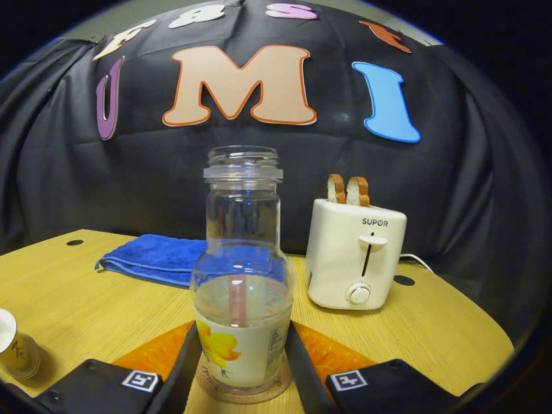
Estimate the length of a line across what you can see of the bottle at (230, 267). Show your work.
Actual size ≈ 5.1 cm
Opposite edges: (195, 264), (293, 275)
Size in the image = sqrt((293 - 195)^2 + (275 - 264)^2) = 99 px
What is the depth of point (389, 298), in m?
0.279
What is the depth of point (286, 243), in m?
0.490
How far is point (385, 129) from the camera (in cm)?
34.3
